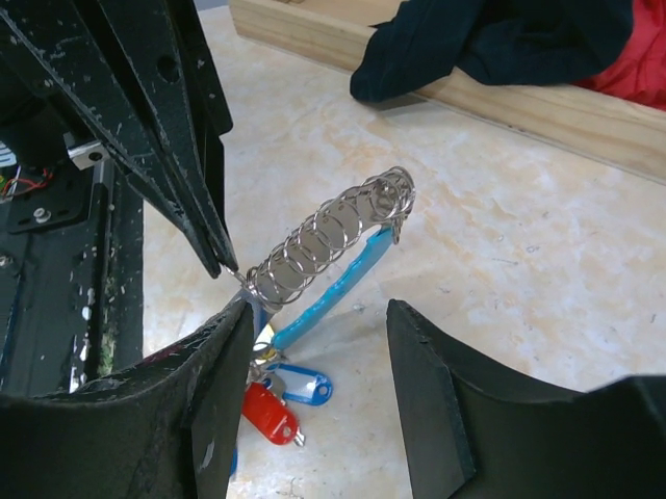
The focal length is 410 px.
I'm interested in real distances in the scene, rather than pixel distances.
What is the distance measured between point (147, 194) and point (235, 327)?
11.1 centimetres

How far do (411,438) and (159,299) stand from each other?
269 mm

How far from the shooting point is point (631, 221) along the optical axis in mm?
326

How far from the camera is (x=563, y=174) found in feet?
1.177

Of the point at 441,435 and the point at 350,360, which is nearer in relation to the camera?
the point at 441,435

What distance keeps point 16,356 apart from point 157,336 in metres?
0.108

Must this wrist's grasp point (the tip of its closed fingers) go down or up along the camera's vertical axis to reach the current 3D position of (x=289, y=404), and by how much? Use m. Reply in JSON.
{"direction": "down", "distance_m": 0.082}

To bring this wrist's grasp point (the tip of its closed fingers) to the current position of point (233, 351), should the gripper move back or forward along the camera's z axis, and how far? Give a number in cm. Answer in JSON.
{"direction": "back", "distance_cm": 3.6}

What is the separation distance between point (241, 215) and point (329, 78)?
207 mm

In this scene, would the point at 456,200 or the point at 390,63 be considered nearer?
the point at 456,200

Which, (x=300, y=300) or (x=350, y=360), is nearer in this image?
(x=350, y=360)

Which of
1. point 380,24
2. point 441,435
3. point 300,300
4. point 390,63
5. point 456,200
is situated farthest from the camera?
point 380,24

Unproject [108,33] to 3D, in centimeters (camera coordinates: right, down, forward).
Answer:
(-7.7, -7.5, 13.8)

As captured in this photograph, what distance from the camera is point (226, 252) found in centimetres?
16.8

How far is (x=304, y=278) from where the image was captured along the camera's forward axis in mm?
176

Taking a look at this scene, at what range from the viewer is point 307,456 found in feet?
0.833

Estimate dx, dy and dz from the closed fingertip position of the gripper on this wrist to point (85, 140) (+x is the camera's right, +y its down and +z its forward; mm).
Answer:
(-116, -74, 46)

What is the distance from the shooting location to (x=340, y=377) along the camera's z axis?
0.279 metres

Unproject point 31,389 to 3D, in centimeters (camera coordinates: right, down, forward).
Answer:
(-21.7, 9.9, 29.1)

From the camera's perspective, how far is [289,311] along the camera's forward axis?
1.009 ft

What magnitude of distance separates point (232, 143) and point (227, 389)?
1.158ft

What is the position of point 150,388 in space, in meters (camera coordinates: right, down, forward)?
(-0.032, 0.024, 0.071)

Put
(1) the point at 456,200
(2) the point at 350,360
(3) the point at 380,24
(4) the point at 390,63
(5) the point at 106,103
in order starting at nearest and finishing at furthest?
(5) the point at 106,103 < (2) the point at 350,360 < (1) the point at 456,200 < (4) the point at 390,63 < (3) the point at 380,24

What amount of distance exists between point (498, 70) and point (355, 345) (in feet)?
0.865

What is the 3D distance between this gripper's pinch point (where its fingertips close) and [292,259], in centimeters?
3.4

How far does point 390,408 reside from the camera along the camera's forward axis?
0.265m

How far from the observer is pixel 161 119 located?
0.151 metres
